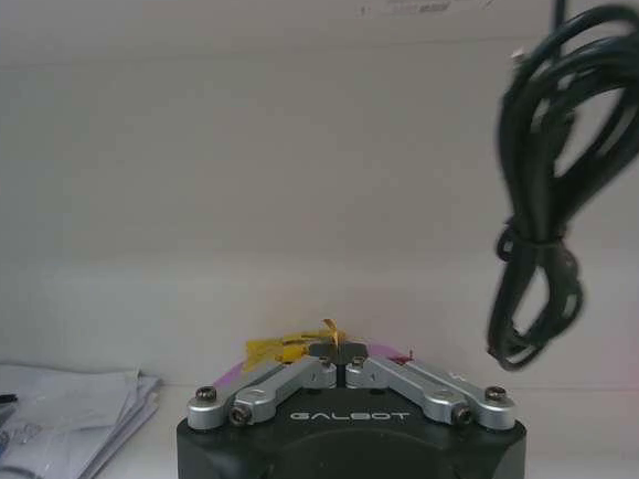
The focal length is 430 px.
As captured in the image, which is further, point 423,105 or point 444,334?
point 444,334

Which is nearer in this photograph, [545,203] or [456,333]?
[545,203]

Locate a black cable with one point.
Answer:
(540, 203)

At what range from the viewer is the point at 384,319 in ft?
1.44

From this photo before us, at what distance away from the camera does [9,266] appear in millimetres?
451

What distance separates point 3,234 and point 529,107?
50.6 centimetres

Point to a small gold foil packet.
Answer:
[280,347]

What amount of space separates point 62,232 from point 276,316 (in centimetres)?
23.6

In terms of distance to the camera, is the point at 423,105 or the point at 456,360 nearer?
the point at 423,105

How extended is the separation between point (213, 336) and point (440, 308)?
0.24 meters

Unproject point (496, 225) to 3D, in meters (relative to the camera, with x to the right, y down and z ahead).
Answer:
(0.166, -0.013, 0.410)

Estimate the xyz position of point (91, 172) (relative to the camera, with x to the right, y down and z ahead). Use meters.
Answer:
(-0.225, -0.066, 0.424)

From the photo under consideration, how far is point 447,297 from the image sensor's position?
1.410 ft

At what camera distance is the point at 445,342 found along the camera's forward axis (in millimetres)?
440

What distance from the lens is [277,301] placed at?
44.3 cm

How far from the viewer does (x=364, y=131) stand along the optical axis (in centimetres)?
40.0

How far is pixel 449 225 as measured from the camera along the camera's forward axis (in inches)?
16.28

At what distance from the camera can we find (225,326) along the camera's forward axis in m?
0.45

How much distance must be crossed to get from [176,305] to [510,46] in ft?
1.31
